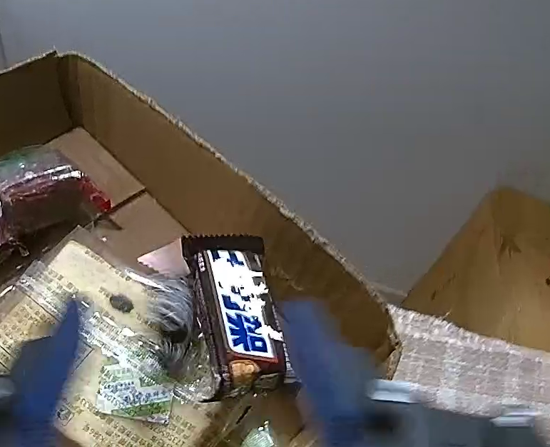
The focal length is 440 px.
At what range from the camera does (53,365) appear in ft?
0.27

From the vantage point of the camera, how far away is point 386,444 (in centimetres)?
7.3

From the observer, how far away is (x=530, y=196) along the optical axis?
692 millimetres

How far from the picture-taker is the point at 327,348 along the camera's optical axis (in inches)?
3.82

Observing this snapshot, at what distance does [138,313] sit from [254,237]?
0.209ft

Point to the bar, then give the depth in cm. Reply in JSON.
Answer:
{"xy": [239, 312], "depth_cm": 16.5}

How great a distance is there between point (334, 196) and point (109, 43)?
1.529ft

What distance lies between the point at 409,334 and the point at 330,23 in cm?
43.9

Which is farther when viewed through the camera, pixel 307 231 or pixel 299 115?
pixel 299 115

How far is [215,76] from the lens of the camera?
0.64 meters

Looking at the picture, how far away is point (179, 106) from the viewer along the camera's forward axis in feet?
2.30

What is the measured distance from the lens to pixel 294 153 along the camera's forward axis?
2.393 feet

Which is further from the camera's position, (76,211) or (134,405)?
(76,211)

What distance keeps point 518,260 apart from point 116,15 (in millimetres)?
724

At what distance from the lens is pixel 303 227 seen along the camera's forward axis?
0.624 ft

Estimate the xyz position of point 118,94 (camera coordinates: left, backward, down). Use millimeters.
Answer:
(86, -229, -73)

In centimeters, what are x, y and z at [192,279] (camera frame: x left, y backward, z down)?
(3.4, -18.3, 2.4)

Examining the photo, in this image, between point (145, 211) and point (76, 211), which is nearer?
point (76, 211)
